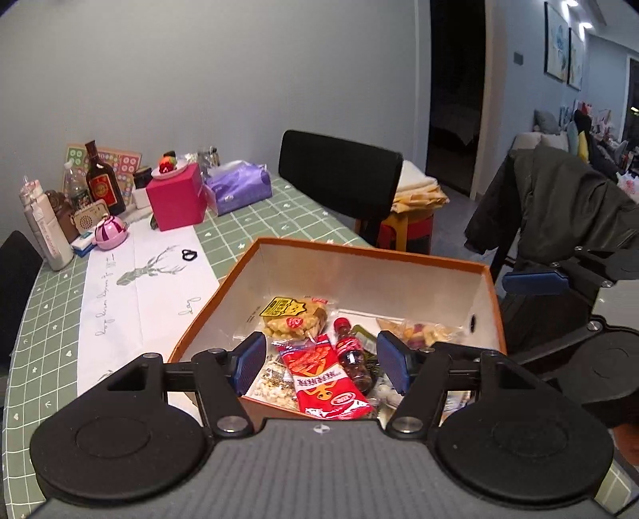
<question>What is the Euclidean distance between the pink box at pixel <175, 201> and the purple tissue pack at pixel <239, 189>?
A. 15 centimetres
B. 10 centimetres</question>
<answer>A</answer>
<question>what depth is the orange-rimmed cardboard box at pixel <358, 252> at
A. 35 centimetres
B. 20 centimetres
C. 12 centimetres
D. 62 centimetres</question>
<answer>A</answer>
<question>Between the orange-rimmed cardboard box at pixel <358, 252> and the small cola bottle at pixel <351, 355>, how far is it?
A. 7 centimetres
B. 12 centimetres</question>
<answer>B</answer>
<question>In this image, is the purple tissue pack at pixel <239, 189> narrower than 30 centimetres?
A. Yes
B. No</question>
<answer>A</answer>
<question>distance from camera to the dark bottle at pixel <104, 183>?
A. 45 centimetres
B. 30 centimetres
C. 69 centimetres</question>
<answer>C</answer>
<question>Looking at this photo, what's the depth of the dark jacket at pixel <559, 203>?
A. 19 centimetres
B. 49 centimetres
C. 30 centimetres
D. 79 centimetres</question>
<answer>B</answer>
